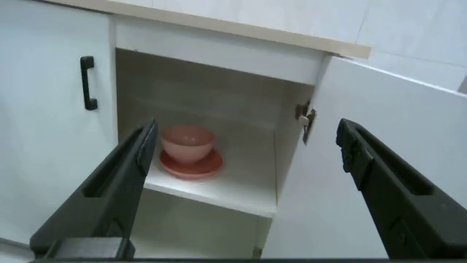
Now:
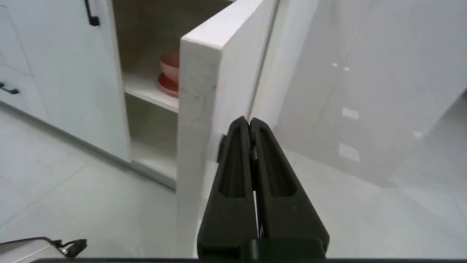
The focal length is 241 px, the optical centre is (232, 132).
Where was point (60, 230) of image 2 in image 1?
out of view
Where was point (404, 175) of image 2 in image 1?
hidden
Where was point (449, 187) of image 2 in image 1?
hidden
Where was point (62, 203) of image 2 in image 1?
out of view
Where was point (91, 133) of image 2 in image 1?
hidden
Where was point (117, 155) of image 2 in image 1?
out of view
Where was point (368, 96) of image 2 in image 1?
hidden
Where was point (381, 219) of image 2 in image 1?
out of view
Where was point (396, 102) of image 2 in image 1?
hidden
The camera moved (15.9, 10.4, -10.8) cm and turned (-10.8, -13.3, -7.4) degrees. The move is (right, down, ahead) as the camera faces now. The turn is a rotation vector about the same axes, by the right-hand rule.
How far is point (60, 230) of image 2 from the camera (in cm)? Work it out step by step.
Same point in image 1: out of view, so can't triangulate
Depth ≈ 75.2 cm
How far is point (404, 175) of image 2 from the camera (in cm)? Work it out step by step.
Same point in image 1: hidden, so can't triangulate
Depth ≈ 109.7 cm
